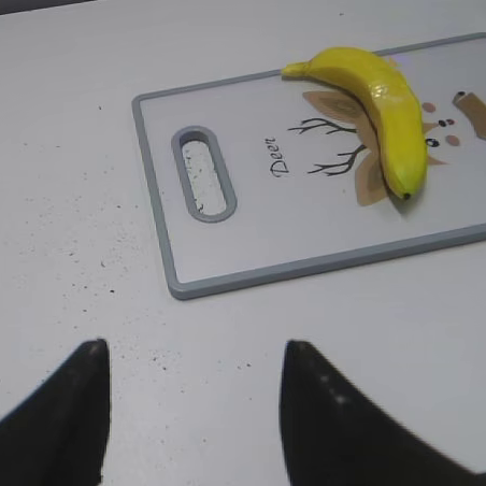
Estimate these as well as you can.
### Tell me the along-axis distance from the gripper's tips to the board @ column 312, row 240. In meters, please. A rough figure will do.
Approx. 0.26 m.

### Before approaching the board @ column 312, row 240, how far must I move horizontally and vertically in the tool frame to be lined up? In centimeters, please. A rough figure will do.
Move 9 cm to the right and 6 cm down.

